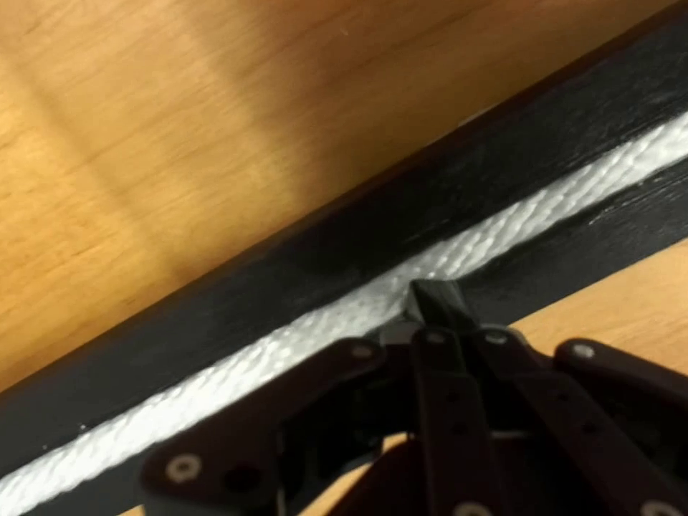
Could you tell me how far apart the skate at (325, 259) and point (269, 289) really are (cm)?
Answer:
2.2cm
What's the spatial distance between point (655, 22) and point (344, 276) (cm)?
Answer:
11.8cm
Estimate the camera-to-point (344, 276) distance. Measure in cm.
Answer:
17.6cm
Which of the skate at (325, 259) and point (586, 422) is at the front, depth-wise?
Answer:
point (586, 422)
